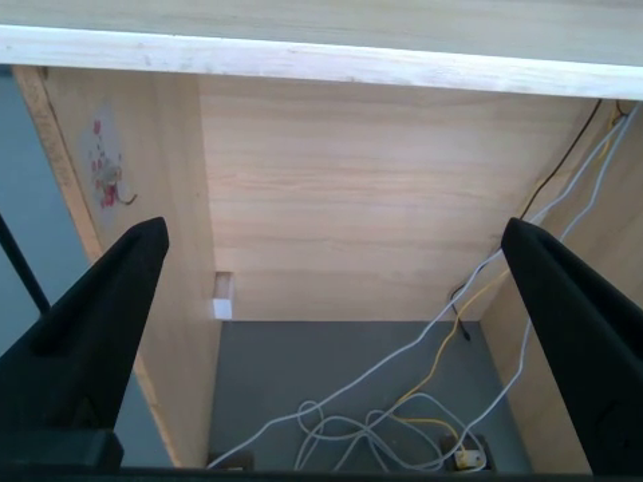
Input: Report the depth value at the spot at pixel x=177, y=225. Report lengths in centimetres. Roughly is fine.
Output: around 60 centimetres
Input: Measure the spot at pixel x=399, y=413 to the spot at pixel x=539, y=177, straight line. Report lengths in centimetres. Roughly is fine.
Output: around 62 centimetres
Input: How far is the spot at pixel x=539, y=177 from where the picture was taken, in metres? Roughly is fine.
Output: around 0.92 metres
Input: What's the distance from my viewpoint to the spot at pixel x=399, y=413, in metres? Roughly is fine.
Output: around 1.07 metres
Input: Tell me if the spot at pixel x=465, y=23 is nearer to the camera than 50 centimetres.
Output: yes
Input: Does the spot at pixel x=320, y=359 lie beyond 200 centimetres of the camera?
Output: no
